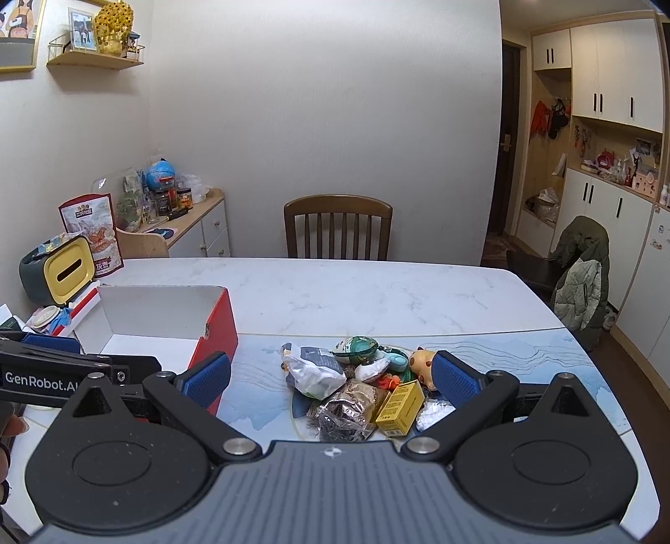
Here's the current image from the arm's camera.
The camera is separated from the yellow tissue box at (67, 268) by 22 in.
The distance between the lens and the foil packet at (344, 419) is 13 in.
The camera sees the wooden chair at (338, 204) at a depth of 49 in.
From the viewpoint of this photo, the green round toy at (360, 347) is 17 in away.
